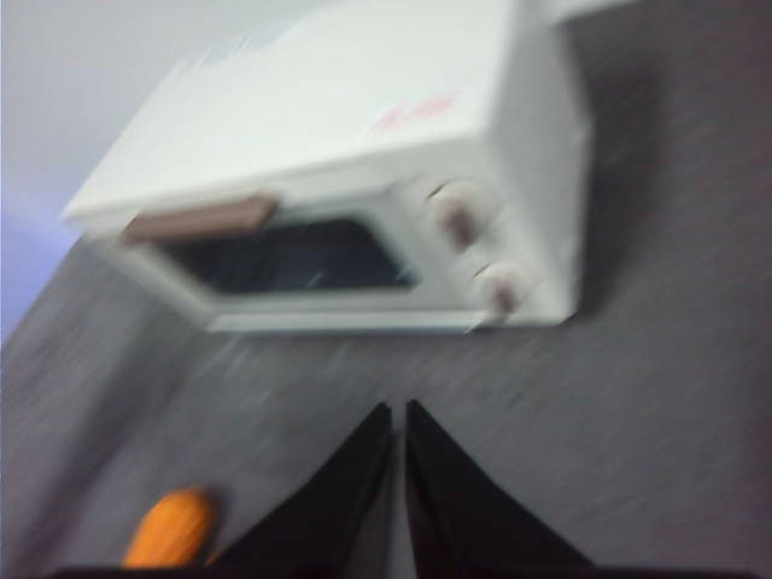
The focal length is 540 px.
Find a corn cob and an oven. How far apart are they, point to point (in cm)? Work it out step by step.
Corn cob: at (170, 528), depth ~ 41.7 cm
Oven: at (351, 194), depth ~ 31.9 cm
Gap across the image ~ 28.0 cm
Depth gap = 41.7 - 31.9 = 9.8 cm
Straight-line distance = sqrt(gap across the image**2 + depth gap**2) = sqrt(28.0**2 + 9.8**2) = 29.7 cm
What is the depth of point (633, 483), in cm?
32.3
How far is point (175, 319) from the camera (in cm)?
63.8
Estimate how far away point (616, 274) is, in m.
0.412
